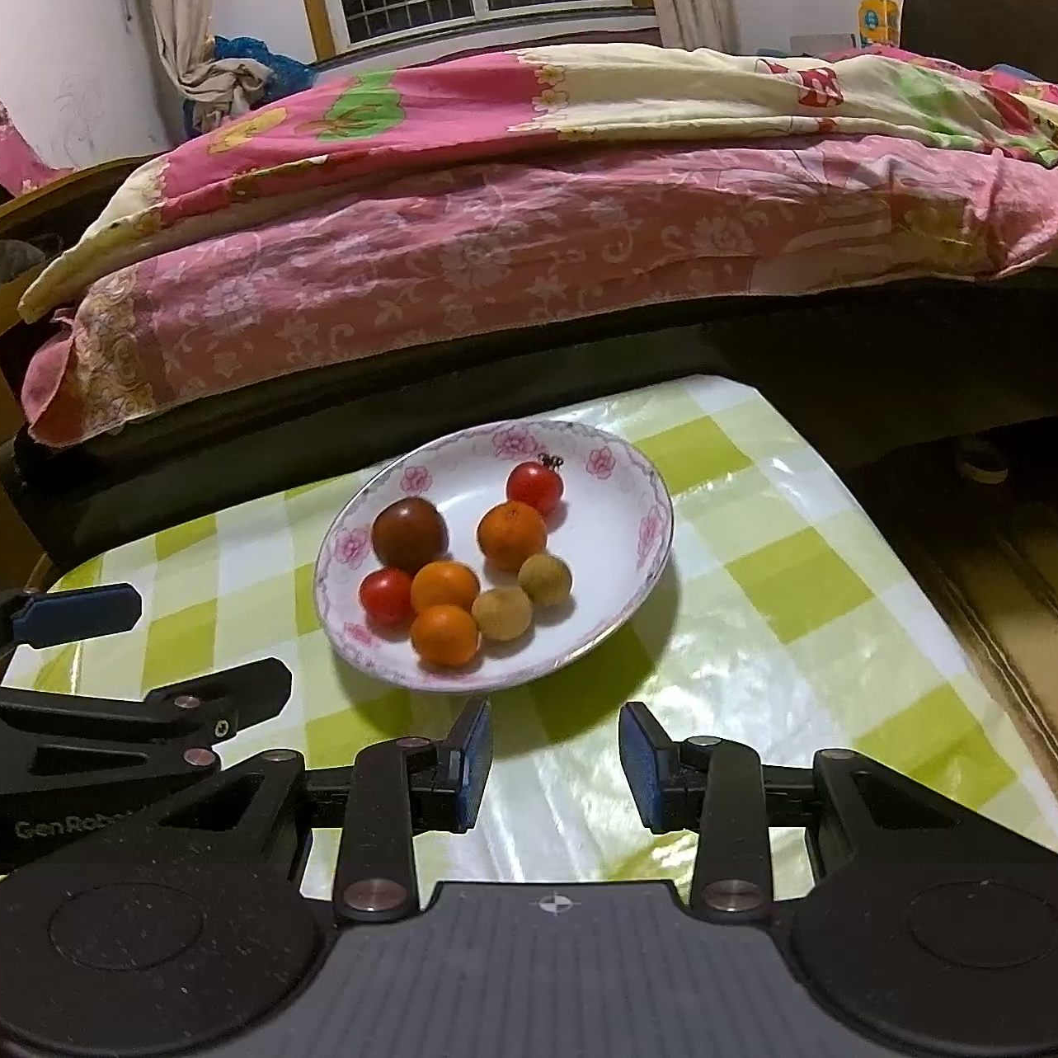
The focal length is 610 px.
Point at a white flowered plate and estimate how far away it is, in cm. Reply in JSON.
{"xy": [612, 527], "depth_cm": 31.8}
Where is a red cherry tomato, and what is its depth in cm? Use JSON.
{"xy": [383, 594], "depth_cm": 28.5}
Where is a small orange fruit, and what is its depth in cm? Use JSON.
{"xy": [511, 531], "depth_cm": 29.9}
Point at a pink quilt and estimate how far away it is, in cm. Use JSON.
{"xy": [585, 229], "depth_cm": 34.6}
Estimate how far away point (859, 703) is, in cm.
23.4
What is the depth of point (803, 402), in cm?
43.9
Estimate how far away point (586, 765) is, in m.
0.24
